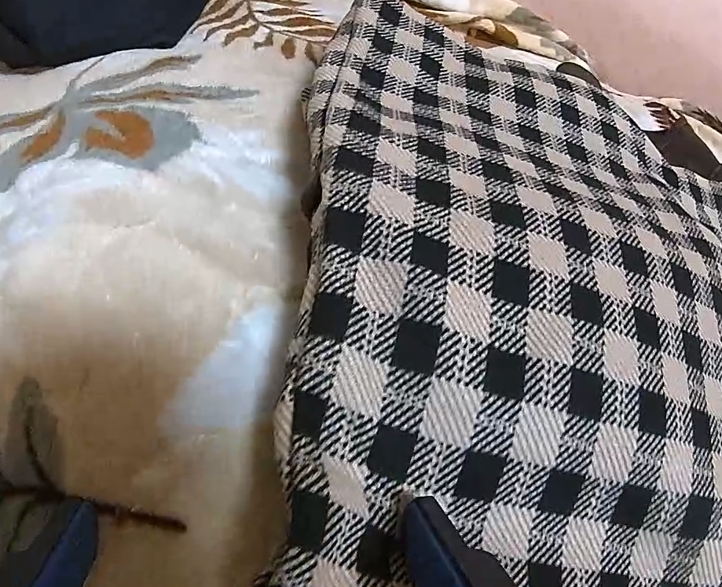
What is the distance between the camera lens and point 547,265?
0.485ft

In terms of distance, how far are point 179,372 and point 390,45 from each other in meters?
0.194

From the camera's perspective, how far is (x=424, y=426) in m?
0.119

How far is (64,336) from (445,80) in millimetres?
217

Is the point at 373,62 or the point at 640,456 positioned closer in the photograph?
the point at 640,456

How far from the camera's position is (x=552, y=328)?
136mm

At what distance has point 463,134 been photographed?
20.3 cm

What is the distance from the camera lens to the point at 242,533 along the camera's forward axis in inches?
4.27

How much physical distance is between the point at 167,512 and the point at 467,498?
77mm

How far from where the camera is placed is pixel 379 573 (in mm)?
100

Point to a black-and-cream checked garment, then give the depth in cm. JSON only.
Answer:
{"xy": [553, 335], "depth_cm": 13.5}

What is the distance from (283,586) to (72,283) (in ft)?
0.334

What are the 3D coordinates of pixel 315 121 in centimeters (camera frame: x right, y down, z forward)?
(-1.5, -6.9, 18.4)

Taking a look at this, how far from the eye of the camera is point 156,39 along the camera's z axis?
10.69 inches

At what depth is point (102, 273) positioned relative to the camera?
12.7 centimetres

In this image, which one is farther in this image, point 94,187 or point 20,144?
point 20,144

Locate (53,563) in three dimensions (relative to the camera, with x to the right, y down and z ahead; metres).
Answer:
(-0.055, 0.049, 0.065)

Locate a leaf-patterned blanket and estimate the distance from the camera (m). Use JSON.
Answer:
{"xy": [19, 288], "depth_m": 0.120}

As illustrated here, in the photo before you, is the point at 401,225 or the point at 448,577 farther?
the point at 401,225
